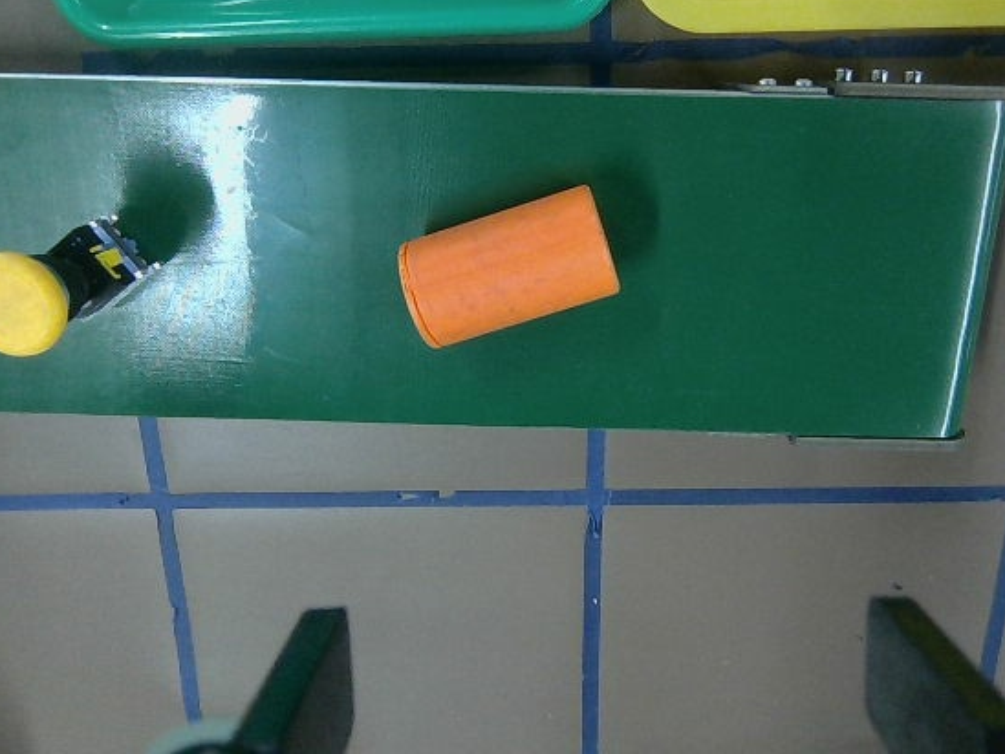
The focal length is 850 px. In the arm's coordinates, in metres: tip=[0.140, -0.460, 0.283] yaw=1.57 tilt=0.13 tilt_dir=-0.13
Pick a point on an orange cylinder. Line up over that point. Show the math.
Orange cylinder: at (529, 260)
Spot straight below the gripper: (575, 324)
Offset right in the image ≈ -0.018 m
Offset up in the image ≈ 0.035 m
Image right, in the arm's axes = (cos(yaw), sin(yaw)) = (cos(1.57), sin(1.57)) = (0.001, 1.000)
Image up, in the arm's axes = (-sin(yaw), cos(yaw)) = (-1.000, 0.001)
Move = offset right × image right + offset up × image up = -0.018 × (0.001, 1.000) + 0.035 × (-1.000, 0.001) = (-0.035, -0.018) m
New position = tip + move = (0.140, -0.460) + (-0.035, -0.018) = (0.105, -0.478) m
Length of the move = √((-0.035)² + (-0.018)²) = 0.039 m
Lined up before moving (within 0.02 m)? 0.039 ≥ 0.02, so no
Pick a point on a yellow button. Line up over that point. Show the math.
Yellow button: at (13, 301)
Spot straight below the gripper: (575, 324)
Offset right in the image ≈ -0.205 m
Offset up in the image ≈ 0.031 m
Image right, in the arm's axes = (cos(yaw), sin(yaw)) = (cos(1.57), sin(1.57)) = (0.001, 1.000)
Image up, in the arm's axes = (-sin(yaw), cos(yaw)) = (-1.000, 0.001)
Move = offset right × image right + offset up × image up = -0.205 × (0.001, 1.000) + 0.031 × (-1.000, 0.001) = (-0.031, -0.205) m
New position = tip + move = (0.140, -0.460) + (-0.031, -0.205) = (0.109, -0.665) m
Length of the move = √((-0.031)² + (-0.205)²) = 0.207 m
Lined up before moving (within 0.02 m)? 0.207 ≥ 0.02, so no
